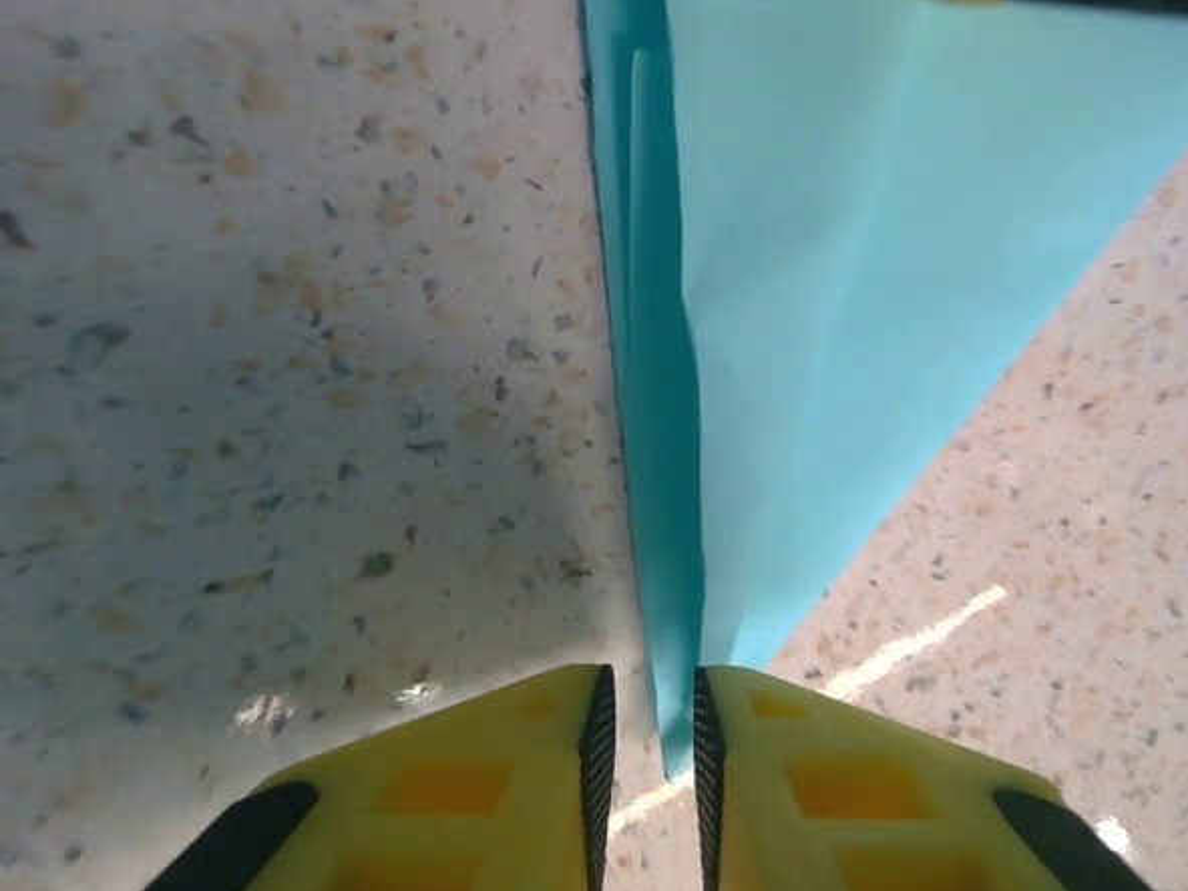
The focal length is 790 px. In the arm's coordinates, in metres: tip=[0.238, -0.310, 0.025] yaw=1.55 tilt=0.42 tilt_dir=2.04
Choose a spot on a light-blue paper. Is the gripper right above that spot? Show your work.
Light-blue paper: pixel (845, 296)
Spot straight below the gripper: (616, 641)
Offset right in the picture ≈ 0.032 m
Offset up in the picture ≈ 0.045 m
Picture right, in the arm's axes = (cos(yaw), sin(yaw)) = (cos(1.55), sin(1.55)) = (0.021, 1.000)
Picture up, in the arm's axes = (-sin(yaw), cos(yaw)) = (-1.000, 0.021)
Move = offset right * picture right + offset up * picture up = 0.032 * (0.021, 1.000) + 0.045 * (-1.000, 0.021) = (-0.044, 0.033) m
New position = tip + move = (0.238, -0.310) + (-0.044, 0.033) = (0.194, -0.277) m
Distance to move = sqrt((-0.044)^2 + 0.033^2) = 0.055 m
Lined up (within 0.02 m)? 0.055 >= 0.02, so no
